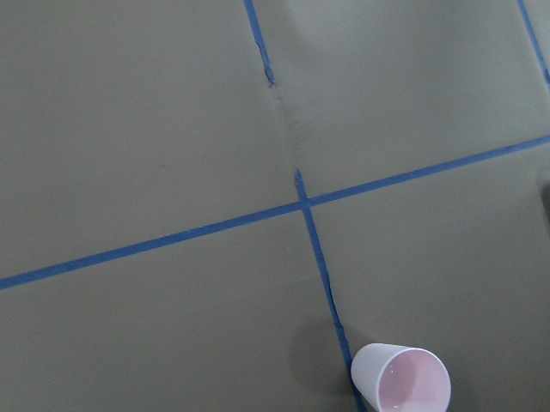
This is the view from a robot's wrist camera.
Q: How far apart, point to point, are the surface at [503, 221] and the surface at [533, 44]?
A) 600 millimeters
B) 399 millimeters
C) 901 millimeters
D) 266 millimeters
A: D
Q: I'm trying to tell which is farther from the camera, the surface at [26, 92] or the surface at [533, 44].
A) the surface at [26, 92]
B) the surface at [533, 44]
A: B
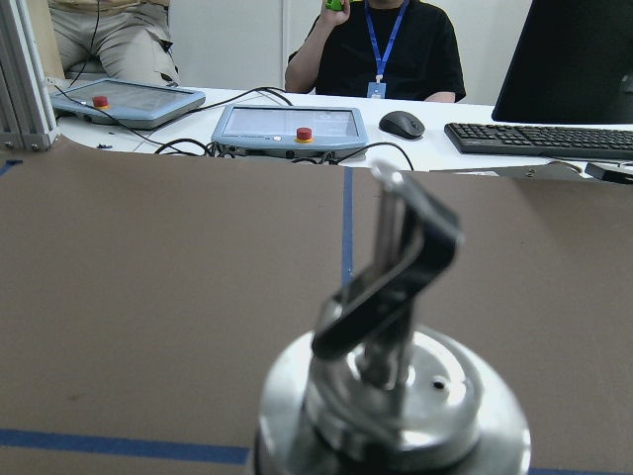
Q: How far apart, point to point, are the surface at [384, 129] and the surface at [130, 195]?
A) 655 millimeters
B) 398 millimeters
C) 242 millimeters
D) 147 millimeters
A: A
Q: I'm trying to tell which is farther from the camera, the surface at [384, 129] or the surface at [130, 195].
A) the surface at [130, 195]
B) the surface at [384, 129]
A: B
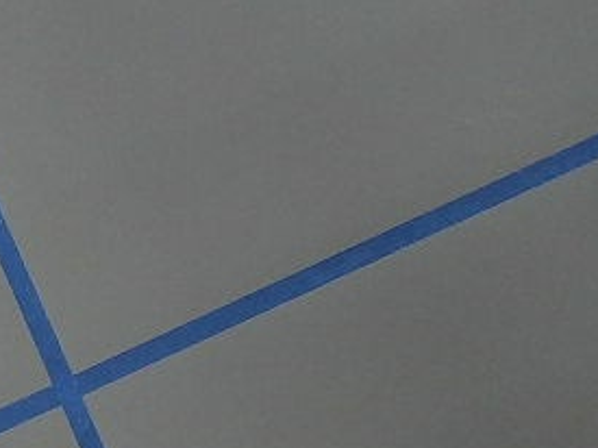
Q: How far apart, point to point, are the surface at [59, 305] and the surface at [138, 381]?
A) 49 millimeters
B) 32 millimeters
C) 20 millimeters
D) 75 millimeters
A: A
